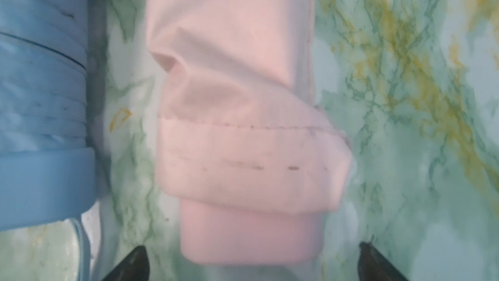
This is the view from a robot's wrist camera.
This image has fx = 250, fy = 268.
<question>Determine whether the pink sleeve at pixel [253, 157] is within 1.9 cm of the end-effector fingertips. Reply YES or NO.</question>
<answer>NO</answer>
